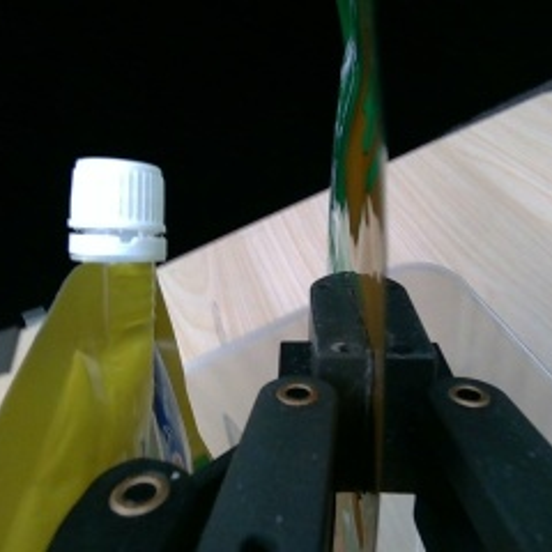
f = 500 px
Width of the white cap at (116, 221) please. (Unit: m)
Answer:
0.018 m.
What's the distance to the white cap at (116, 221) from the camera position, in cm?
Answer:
10.4 cm.
